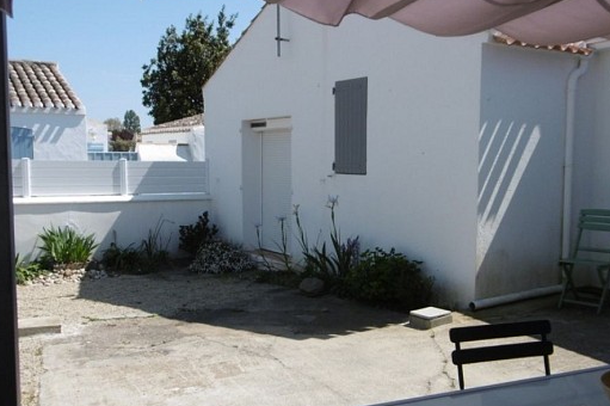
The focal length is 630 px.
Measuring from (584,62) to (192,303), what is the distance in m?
5.78

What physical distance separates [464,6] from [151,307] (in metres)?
6.37

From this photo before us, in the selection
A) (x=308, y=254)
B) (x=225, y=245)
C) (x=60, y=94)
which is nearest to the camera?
(x=308, y=254)

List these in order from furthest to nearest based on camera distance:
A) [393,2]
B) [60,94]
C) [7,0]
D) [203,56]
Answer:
[203,56] > [60,94] > [393,2] > [7,0]

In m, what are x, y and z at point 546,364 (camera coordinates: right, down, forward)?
(1.23, 0.82, 3.12)

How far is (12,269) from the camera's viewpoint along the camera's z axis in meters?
2.30

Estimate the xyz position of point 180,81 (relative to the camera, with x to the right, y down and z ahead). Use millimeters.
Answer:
(-5349, -5214, 27384)

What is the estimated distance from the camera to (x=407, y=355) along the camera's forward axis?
5.65m

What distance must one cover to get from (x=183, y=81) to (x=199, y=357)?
23.1m

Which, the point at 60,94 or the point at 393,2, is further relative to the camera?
the point at 60,94

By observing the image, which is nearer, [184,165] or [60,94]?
[184,165]

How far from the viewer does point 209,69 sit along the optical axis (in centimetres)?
2710

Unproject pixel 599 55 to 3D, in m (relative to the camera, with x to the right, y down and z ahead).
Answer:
(3.66, -1.83, 7.75)

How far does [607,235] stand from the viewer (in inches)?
303

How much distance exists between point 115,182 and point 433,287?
6.36 metres

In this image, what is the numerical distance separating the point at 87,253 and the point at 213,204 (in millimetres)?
2595

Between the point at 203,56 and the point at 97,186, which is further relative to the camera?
the point at 203,56

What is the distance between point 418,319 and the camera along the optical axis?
658 cm

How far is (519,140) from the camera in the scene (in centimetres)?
727

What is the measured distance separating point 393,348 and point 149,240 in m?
6.60

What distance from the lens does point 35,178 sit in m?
10.6

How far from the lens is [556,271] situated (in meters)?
7.81

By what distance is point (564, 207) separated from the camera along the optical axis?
7.76m
